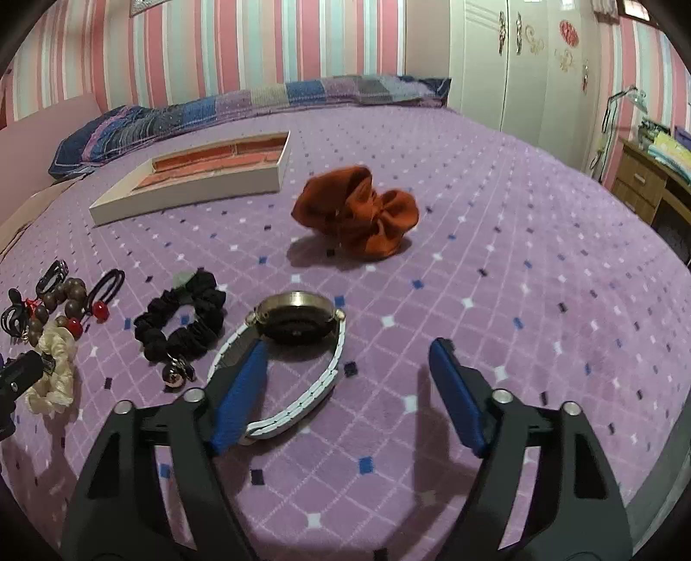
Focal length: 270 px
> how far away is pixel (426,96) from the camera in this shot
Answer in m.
approximately 1.074 metres
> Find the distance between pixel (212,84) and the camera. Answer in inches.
approximately 49.3 inches
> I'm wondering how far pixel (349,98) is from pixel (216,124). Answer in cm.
approximately 59.6 centimetres
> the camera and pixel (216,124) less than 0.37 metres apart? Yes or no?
no
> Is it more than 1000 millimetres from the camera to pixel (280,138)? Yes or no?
no
